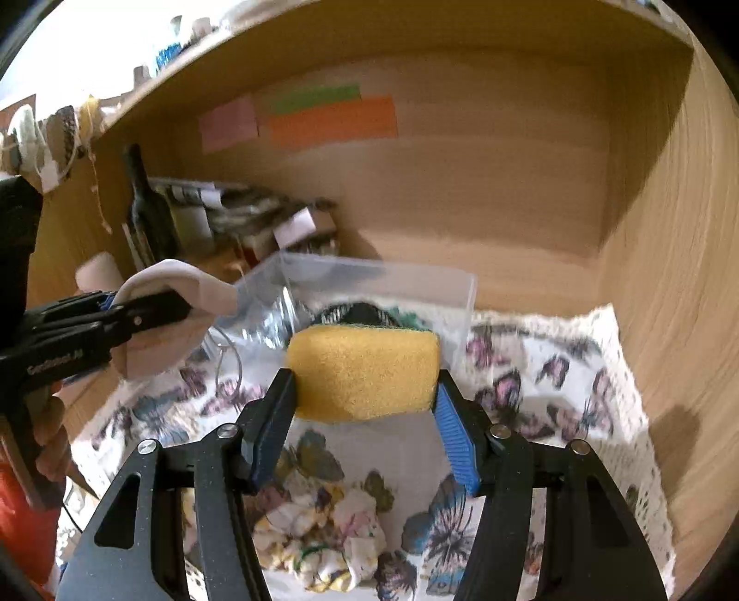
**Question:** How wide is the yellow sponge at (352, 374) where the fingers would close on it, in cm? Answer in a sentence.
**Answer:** The breadth of the yellow sponge at (352, 374) is about 3.8 centimeters.

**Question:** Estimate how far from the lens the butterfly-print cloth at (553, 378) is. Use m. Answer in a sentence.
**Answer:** The camera is separated from the butterfly-print cloth at (553, 378) by 0.232 meters.

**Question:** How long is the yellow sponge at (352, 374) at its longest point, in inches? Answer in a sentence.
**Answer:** In real life, the yellow sponge at (352, 374) is about 2.3 inches long.

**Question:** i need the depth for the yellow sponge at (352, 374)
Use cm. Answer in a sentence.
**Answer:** The yellow sponge at (352, 374) appears at a camera distance of 11.0 centimeters.

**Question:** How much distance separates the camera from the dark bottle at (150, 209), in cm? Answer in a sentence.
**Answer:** In camera coordinates, the dark bottle at (150, 209) has a depth of 29.9 centimeters.

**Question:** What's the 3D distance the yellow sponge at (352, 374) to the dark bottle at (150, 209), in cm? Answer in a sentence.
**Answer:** The actual distance between the yellow sponge at (352, 374) and the dark bottle at (150, 209) is close to 38.2 centimeters.

